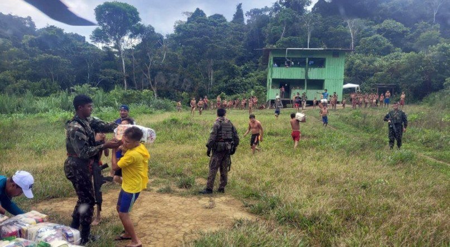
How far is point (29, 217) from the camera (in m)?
2.97
